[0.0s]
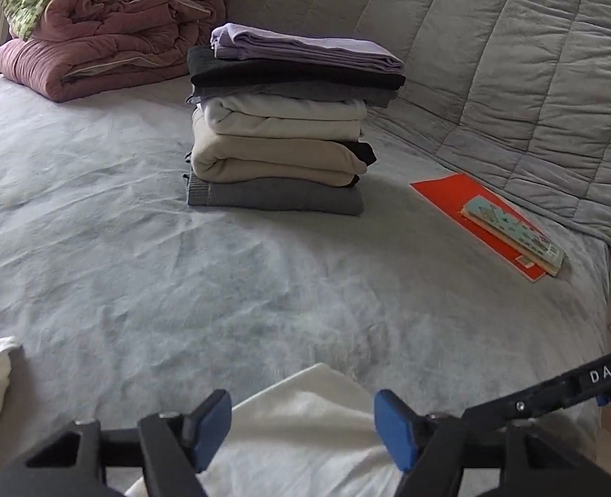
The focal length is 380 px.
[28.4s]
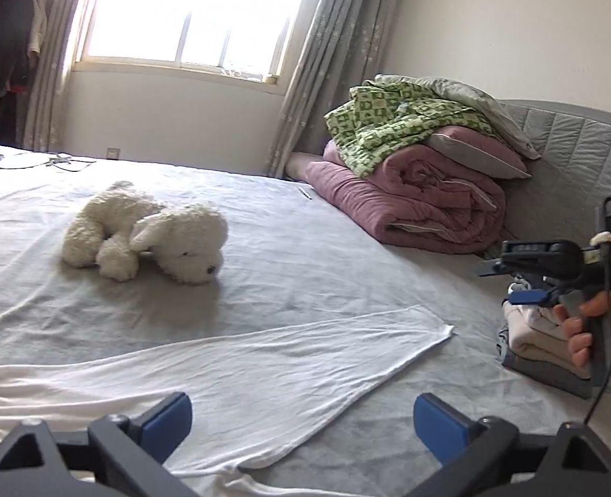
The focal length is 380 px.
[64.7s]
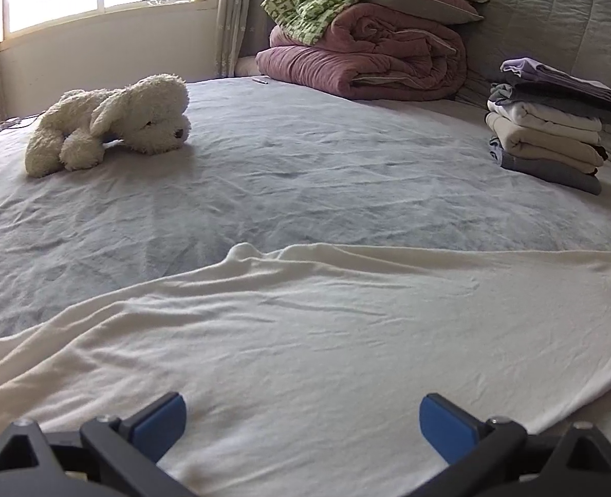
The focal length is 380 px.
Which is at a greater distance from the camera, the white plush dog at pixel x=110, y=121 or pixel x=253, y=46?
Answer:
Pixel x=253, y=46, I'd say.
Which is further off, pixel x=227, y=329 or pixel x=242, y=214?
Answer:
The farther one is pixel x=242, y=214.
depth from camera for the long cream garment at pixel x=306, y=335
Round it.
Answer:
20 cm from the camera.
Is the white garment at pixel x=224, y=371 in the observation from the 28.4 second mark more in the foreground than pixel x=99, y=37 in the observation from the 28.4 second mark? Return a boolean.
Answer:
True
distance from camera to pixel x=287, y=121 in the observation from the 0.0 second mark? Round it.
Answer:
Estimated at 40 cm.
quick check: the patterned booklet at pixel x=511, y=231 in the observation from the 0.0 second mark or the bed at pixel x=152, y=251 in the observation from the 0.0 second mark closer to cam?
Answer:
Pretty sure it's the bed.
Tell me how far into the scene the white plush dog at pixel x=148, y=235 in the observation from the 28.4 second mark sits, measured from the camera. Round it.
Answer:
Depth: 52 cm.
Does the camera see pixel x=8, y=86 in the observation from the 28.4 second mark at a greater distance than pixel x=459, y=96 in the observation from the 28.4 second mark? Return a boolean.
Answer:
True
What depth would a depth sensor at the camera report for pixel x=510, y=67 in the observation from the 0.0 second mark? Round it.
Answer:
Close to 59 cm.
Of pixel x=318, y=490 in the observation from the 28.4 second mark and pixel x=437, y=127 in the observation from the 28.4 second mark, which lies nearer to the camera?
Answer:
The nearer one is pixel x=318, y=490 in the observation from the 28.4 second mark.
